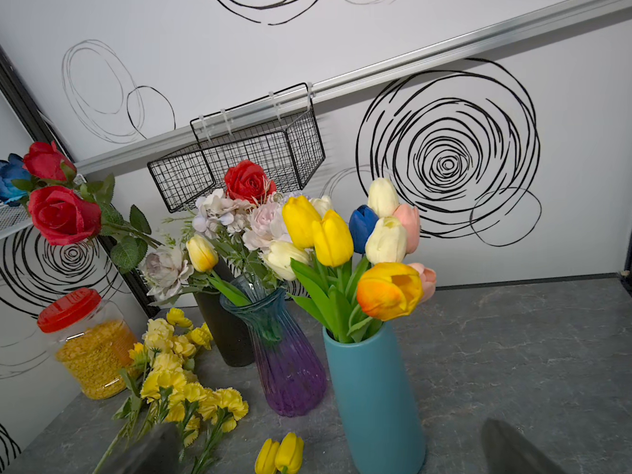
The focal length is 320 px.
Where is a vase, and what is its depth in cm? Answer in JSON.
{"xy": [370, 382], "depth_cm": 32.4}
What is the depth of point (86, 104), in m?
0.726
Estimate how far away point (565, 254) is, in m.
0.617
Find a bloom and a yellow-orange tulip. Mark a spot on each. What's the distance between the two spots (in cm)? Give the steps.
Bloom: at (389, 289), depth ≈ 17.1 cm
Yellow-orange tulip: at (332, 238), depth ≈ 26.1 cm
Gap across the image ≈ 4.3 cm
Depth gap = 26.1 - 17.1 = 9.0 cm
Total distance = √(gap across the image² + depth gap²) = √(4.3² + 9.0²) = 10.0 cm
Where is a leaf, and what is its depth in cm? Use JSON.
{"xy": [137, 219], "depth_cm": 45.0}
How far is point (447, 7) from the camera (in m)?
0.482
